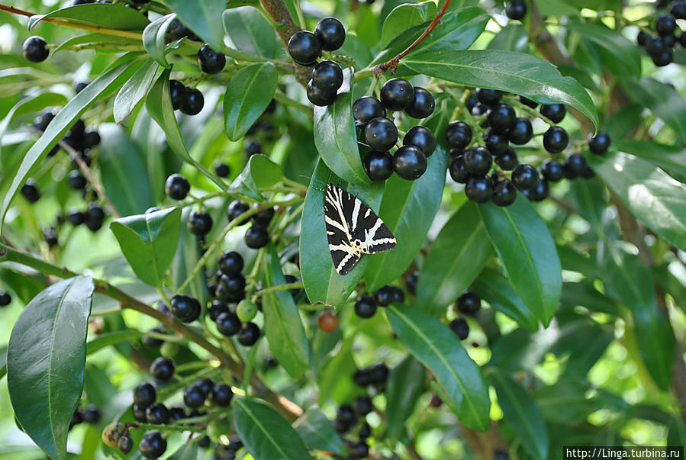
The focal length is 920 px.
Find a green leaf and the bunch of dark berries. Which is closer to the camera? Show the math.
Green leaf: pixel (504, 75), depth ≈ 34.5 cm
Bunch of dark berries: pixel (505, 156), depth ≈ 39.8 cm
Compare the depths: 34.5 < 39.8
Answer: green leaf
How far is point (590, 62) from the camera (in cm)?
52.0
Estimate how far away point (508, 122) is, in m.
0.386
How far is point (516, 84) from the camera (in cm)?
34.2
